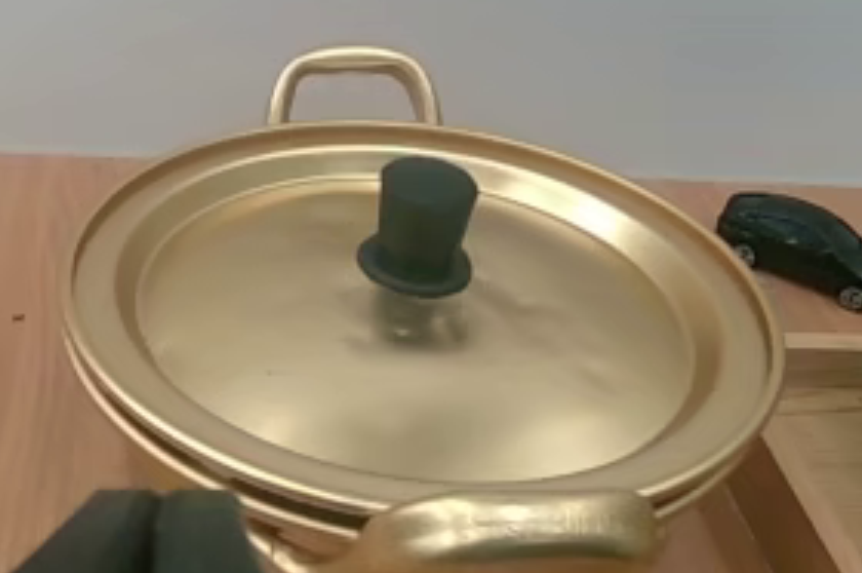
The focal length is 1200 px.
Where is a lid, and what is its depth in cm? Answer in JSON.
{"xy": [512, 328], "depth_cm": 27.5}
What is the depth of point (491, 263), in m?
0.299
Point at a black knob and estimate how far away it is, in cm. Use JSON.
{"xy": [417, 257], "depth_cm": 28.0}
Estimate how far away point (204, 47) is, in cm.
47.6
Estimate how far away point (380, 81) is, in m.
0.486
